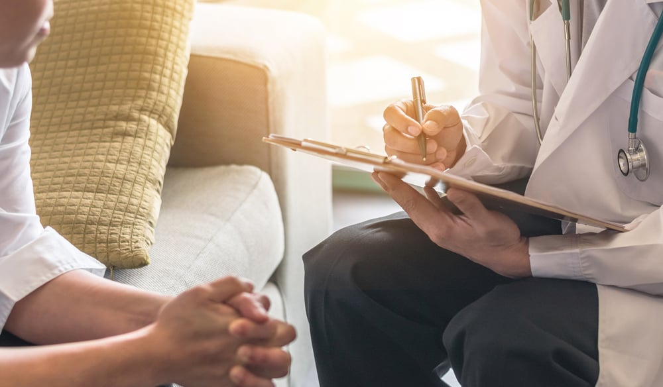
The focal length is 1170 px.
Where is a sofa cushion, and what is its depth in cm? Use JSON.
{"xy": [213, 230], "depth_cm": 131.9}
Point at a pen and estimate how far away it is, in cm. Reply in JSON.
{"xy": [420, 110], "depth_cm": 119.0}
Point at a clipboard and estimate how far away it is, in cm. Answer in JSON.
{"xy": [435, 173], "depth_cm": 96.7}
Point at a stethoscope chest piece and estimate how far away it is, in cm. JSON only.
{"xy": [634, 160], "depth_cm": 108.1}
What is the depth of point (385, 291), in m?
1.15
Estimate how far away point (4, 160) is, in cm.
109.6
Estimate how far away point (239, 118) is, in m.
1.45
